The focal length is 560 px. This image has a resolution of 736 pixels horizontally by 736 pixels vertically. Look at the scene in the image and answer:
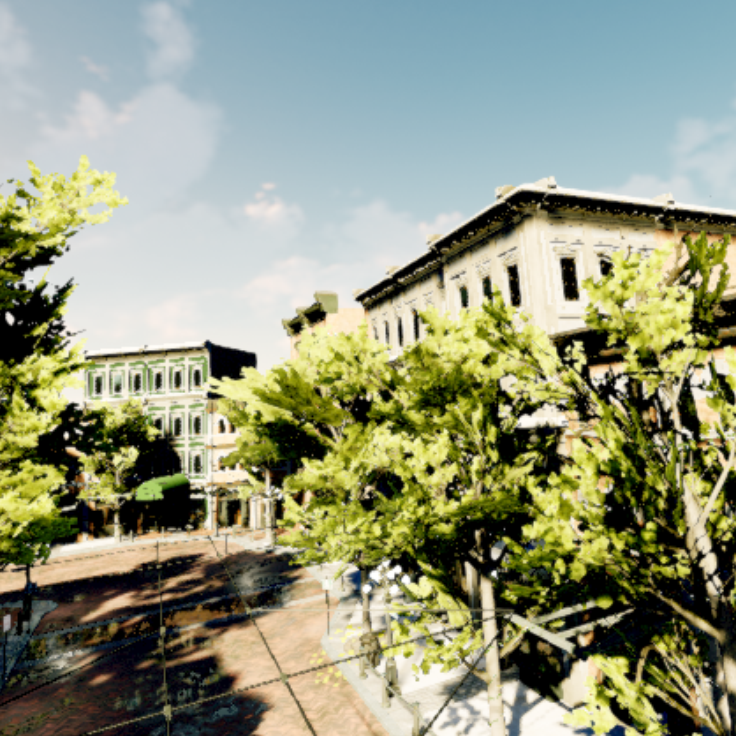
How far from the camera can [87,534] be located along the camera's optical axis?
47043mm

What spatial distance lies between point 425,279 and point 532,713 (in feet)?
50.1

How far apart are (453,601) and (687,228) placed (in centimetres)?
1470

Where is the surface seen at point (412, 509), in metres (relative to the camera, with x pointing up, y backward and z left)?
(-2.60, -10.97, -0.93)

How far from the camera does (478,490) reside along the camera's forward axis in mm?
12193

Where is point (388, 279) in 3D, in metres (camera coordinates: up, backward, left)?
(4.22, -25.93, -1.08)

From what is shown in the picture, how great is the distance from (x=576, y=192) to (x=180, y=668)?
68.1ft

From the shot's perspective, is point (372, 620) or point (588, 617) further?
point (372, 620)

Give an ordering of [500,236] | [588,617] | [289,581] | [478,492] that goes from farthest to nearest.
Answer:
[289,581] → [500,236] → [588,617] → [478,492]

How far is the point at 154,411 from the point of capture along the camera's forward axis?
48.5 meters

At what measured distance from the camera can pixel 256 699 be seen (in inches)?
738

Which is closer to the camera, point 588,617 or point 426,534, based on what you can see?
point 426,534

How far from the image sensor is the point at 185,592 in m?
30.9

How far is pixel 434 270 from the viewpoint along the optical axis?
22.7 metres

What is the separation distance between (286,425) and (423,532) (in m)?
9.69

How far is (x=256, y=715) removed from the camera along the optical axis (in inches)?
701

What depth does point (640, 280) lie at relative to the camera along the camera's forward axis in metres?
7.30

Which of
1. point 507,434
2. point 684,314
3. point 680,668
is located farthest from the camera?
point 507,434

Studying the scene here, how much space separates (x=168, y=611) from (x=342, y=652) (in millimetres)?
10847

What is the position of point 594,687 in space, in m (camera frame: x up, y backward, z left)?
(-4.98, -9.14, -3.63)

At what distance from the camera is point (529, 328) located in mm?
8652

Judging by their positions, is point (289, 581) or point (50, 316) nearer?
point (50, 316)

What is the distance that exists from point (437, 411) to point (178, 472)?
130 feet
